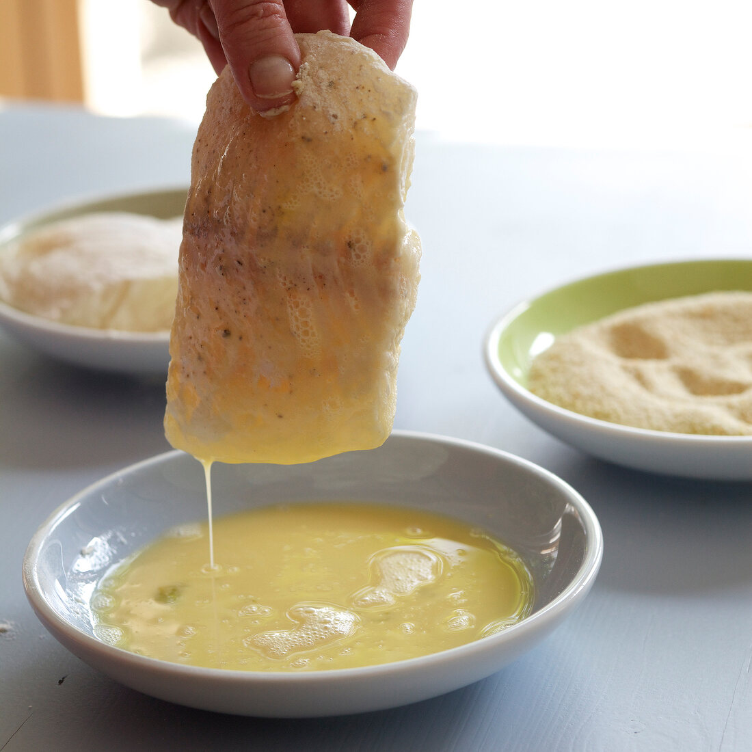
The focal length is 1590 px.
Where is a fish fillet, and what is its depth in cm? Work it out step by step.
Location: (297, 266)
Endpoints: (261, 459), (339, 37)
Size in pixels = √((339 − 261)² + (459 − 37)²) = 429 px
True size ≈ 11.8 cm
Depth = focal length × true size / size in pixels = 1590 × 11.8 / 429 = 43.7 cm
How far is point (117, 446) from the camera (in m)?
0.592
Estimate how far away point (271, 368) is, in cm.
44.3
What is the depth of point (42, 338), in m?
0.622
